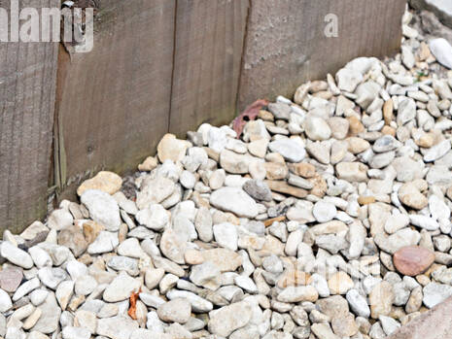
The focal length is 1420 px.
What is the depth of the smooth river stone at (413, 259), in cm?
246.1
